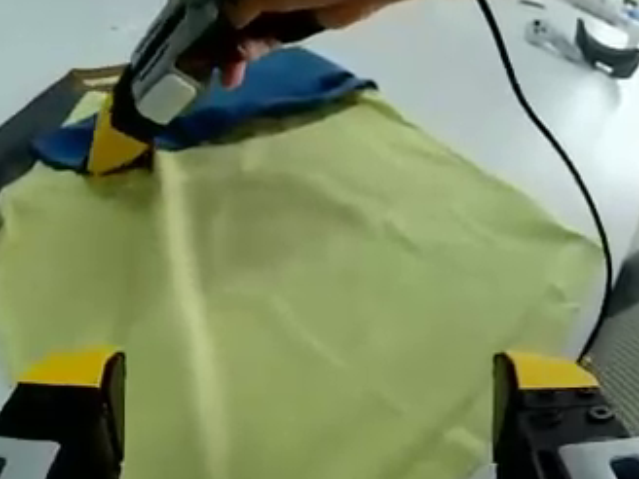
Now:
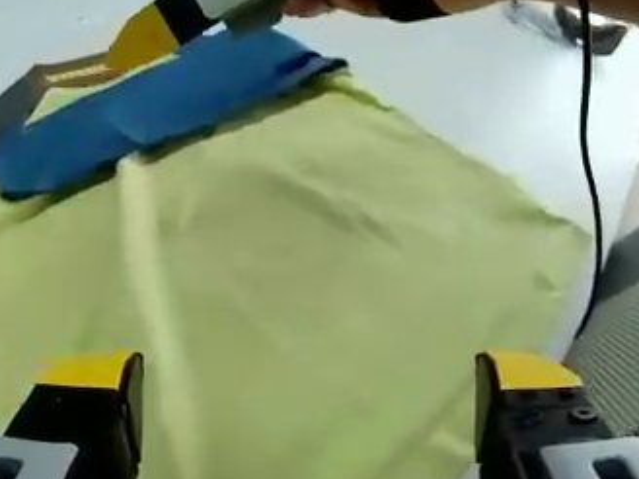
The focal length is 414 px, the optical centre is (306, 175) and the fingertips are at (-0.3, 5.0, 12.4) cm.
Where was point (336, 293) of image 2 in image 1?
[360, 296]
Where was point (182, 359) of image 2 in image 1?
[213, 353]
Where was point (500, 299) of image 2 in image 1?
[515, 309]
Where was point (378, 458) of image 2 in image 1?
[394, 454]
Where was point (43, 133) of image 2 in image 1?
[81, 134]
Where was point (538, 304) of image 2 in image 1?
[551, 315]
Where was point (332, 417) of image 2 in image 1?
[351, 414]
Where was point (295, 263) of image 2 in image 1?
[322, 267]
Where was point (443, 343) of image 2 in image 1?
[460, 347]
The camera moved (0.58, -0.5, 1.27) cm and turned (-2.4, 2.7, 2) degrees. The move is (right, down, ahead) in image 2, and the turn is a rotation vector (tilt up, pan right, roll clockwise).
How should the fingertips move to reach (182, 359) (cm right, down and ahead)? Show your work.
Same point in image 1: (213, 353)
Lens distortion: too large to triangulate
Depth ≈ 16.0 cm
Right of the camera ≈ -5.4 cm
Down from the camera ≈ 7.9 cm
From the fingertips = (right, down, depth) - fingertips = (-5.4, 7.9, 16.0) - (-0.3, 5.0, 12.4) = (-5.1, 2.9, 3.6) cm
Between the fingers? no
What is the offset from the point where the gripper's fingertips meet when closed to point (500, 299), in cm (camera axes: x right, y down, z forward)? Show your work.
Same point in image 1: (515, 309)
Lens distortion: too large to triangulate
Depth ≈ 20.4 cm
Right of the camera ≈ 10.7 cm
Down from the camera ≈ 6.9 cm
From the fingertips = (right, down, depth) - fingertips = (10.7, 6.9, 20.4) - (-0.3, 5.0, 12.4) = (11.0, 1.9, 8.0) cm
Between the fingers? no
